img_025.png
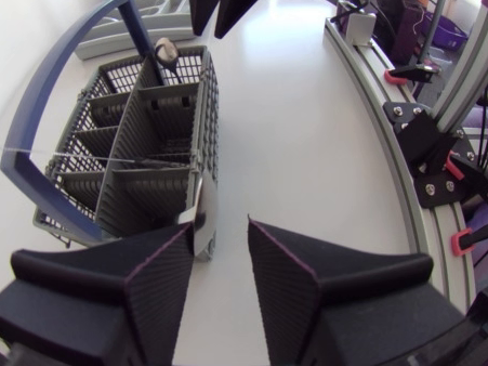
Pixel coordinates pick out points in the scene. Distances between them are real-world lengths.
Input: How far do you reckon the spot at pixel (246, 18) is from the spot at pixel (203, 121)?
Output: 44.5 cm
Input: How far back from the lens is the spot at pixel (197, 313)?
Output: 23.0 cm
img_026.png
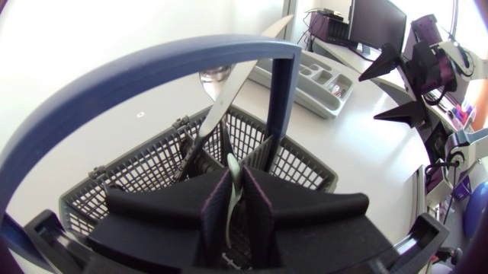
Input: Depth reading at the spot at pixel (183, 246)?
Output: 3.4 cm
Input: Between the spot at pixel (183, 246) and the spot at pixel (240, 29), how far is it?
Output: 99.1 cm
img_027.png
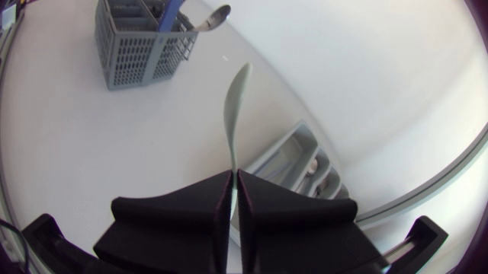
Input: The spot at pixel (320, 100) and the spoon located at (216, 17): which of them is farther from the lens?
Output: The spot at pixel (320, 100)
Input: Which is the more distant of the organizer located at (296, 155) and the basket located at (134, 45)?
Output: The organizer
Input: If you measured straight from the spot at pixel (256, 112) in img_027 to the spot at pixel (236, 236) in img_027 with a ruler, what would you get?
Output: 31.1 cm
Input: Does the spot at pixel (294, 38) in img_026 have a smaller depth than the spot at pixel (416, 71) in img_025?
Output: No
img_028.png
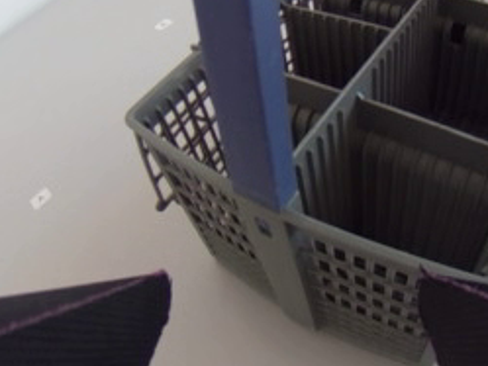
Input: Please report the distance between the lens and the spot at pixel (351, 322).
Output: 17.9 cm
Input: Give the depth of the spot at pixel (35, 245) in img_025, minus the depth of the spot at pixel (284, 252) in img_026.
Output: 22.8 cm
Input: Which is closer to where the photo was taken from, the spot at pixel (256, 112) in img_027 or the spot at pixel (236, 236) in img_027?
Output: The spot at pixel (236, 236) in img_027
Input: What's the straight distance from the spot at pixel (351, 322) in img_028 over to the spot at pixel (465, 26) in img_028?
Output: 17.4 cm
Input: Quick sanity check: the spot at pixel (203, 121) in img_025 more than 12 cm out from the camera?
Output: Yes
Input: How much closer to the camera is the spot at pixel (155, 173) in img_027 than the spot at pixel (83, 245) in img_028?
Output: 7.2 cm
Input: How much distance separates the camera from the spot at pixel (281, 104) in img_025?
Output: 35.5 cm
